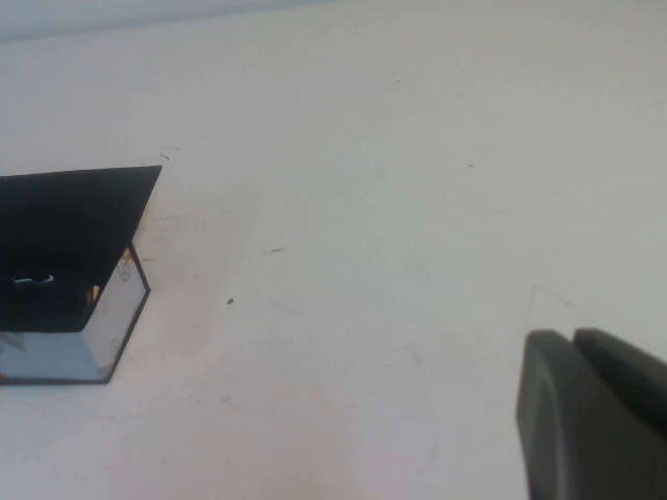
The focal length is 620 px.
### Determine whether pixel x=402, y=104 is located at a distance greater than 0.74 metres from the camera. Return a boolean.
False

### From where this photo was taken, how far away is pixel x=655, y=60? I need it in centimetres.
51.3 centimetres

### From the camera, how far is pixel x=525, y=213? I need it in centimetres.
37.6 centimetres

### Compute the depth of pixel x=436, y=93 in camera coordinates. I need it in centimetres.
51.0 centimetres

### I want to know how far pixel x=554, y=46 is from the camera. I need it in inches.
21.8 inches

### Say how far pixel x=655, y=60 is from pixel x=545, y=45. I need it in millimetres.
90 millimetres

